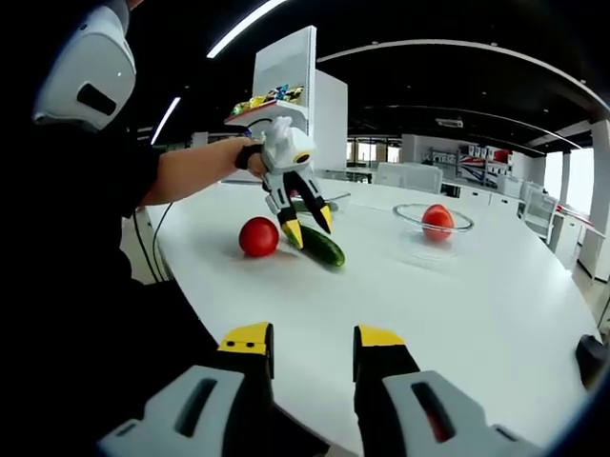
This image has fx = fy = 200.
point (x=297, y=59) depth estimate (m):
1.157
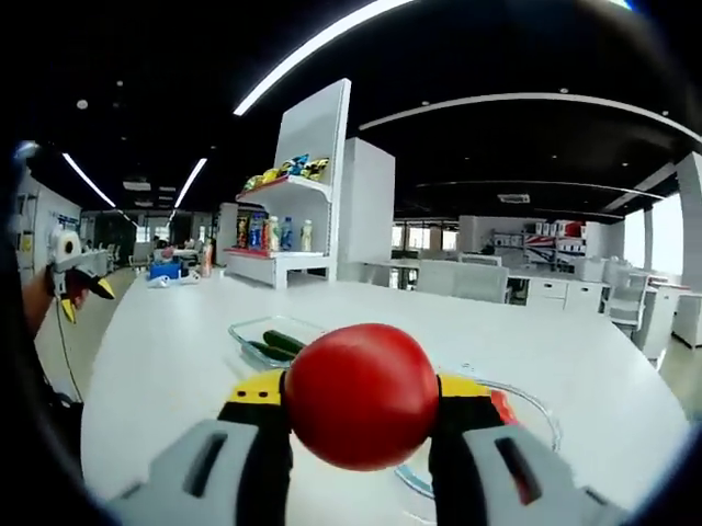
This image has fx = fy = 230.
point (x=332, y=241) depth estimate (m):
1.321
